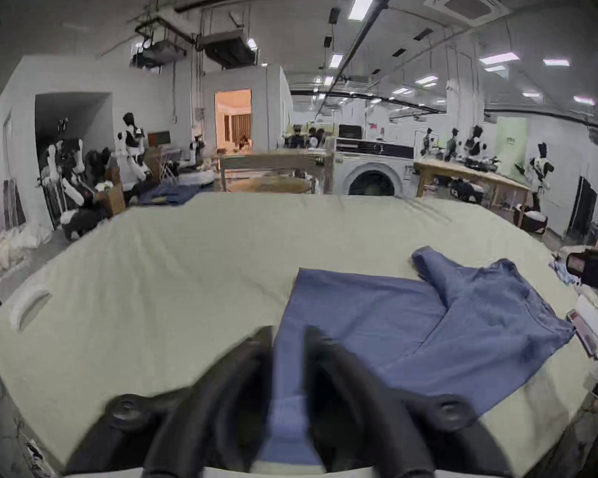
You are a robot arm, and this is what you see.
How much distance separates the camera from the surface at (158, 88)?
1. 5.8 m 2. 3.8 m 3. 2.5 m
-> 2
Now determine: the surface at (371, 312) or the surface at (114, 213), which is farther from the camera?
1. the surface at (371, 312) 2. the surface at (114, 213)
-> 2
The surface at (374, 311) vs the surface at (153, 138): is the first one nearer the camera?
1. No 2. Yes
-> 2
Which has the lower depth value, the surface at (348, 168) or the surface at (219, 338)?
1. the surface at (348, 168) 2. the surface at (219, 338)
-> 2
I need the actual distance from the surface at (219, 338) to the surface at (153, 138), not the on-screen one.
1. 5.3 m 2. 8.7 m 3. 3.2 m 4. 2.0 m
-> 1
